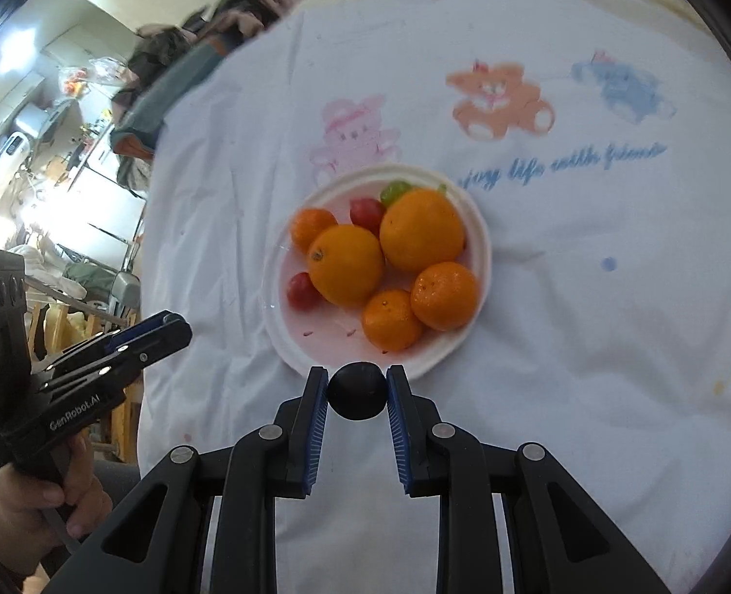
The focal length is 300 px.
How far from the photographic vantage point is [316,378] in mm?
110

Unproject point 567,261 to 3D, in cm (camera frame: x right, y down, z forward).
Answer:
(13.9, -2.4, 17.1)

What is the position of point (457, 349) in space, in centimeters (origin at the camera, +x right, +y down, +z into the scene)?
(6.2, 3.5, 19.4)

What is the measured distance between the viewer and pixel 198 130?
0.41 metres

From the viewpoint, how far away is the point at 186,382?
285 millimetres

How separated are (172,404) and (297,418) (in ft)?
0.97

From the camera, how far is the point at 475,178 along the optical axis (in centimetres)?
22.5

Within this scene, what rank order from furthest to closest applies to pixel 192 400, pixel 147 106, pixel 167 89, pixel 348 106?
pixel 167 89 > pixel 147 106 > pixel 348 106 > pixel 192 400

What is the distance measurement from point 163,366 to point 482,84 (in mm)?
503

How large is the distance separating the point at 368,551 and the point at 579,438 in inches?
6.37

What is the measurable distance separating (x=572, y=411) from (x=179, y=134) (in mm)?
631

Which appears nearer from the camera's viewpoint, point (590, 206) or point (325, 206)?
point (590, 206)

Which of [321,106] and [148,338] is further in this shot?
[321,106]

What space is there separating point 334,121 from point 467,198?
0.726 feet

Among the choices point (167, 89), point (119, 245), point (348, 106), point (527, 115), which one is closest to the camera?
point (527, 115)

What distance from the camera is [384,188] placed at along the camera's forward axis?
0.794 feet

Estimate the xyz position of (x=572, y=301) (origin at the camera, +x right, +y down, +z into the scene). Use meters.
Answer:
(0.136, 0.003, 0.163)

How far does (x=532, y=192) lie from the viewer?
7.82 inches

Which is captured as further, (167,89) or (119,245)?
(119,245)

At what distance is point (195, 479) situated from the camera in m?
0.06

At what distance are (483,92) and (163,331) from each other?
35.5 centimetres

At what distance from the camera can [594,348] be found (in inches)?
5.81

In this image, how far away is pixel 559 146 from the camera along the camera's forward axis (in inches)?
7.64
